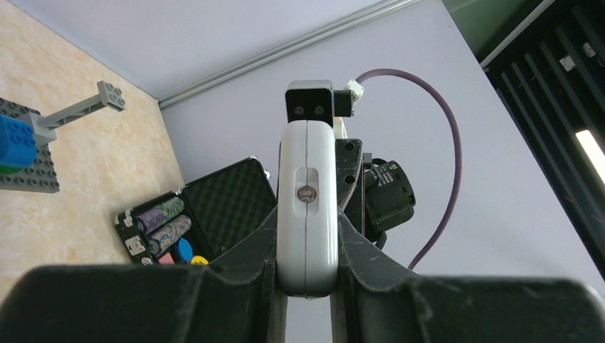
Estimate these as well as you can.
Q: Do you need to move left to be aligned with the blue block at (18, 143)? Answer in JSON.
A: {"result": true}
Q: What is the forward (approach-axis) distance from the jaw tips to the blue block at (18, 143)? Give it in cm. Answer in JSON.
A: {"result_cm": 16.9}
